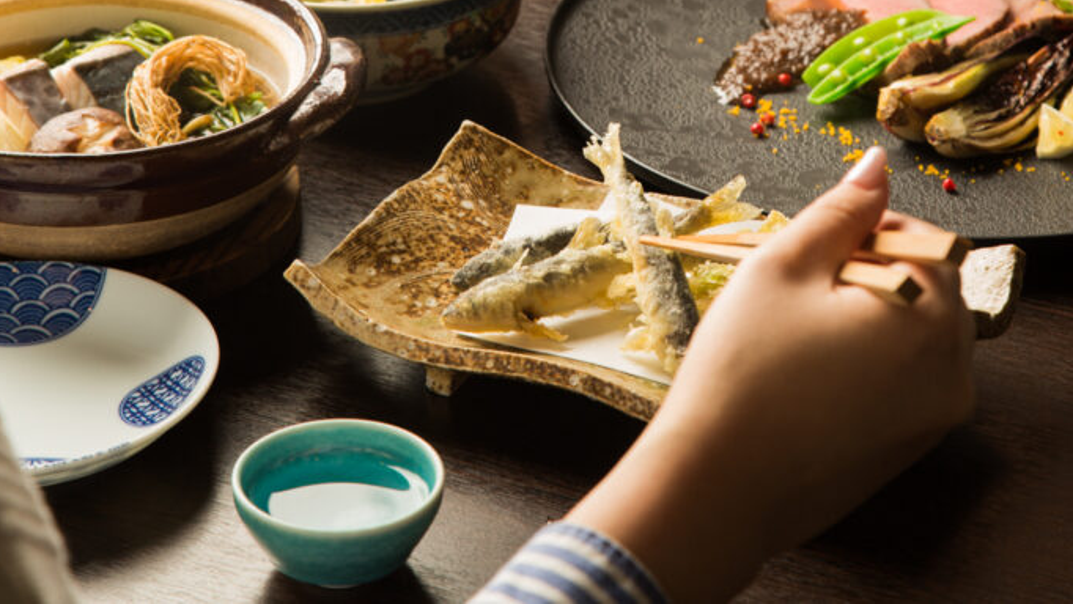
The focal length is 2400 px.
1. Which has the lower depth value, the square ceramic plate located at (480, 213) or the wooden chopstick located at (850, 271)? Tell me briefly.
The wooden chopstick, it seems.
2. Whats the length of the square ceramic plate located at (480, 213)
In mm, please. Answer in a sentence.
I make the square ceramic plate located at (480, 213) about 242 millimetres.
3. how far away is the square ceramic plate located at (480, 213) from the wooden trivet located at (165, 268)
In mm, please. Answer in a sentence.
They're about 110 millimetres apart.
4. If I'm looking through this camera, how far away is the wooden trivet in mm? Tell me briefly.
817 millimetres, roughly.
